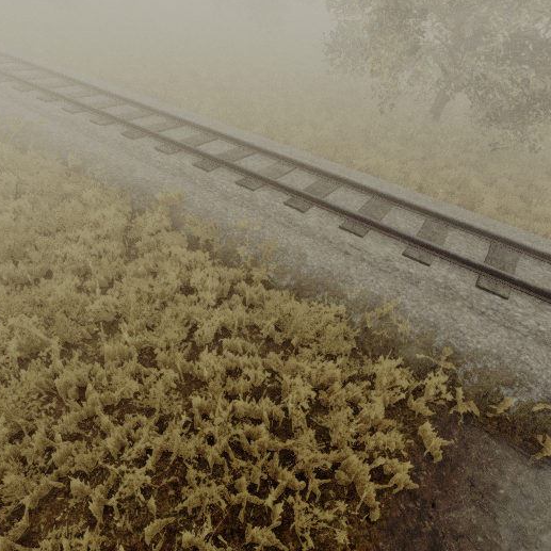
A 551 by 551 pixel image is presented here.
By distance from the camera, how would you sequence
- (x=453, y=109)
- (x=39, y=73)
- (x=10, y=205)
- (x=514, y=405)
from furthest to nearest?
(x=453, y=109), (x=39, y=73), (x=10, y=205), (x=514, y=405)

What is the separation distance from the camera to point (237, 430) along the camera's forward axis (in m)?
3.97

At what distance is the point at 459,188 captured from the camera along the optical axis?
37.7 ft

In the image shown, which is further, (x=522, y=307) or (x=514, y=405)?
(x=522, y=307)

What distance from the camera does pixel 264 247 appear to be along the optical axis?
21.1 ft

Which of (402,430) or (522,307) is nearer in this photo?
(402,430)

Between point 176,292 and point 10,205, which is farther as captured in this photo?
point 10,205

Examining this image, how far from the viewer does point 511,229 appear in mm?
8833

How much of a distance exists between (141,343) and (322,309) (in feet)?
10.1

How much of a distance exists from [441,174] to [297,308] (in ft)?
27.7

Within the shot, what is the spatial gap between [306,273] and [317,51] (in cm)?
3020

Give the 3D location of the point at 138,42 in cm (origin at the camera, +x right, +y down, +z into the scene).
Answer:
(-937, -1572, 2370)

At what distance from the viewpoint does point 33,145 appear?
9.41 meters

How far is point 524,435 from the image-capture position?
193 inches

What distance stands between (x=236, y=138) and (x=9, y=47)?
16436mm

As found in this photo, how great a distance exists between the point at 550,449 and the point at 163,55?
24.8 m

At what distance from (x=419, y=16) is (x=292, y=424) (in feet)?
46.2

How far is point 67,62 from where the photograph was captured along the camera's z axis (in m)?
16.9

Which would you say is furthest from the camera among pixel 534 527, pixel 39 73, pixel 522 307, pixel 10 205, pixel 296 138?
pixel 39 73

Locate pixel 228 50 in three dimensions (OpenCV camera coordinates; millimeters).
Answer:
(-3345, -15641, 24727)

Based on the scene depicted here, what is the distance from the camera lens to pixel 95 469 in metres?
3.74

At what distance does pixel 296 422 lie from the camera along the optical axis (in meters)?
4.18

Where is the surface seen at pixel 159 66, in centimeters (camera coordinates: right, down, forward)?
(-627, -1113, 1873)
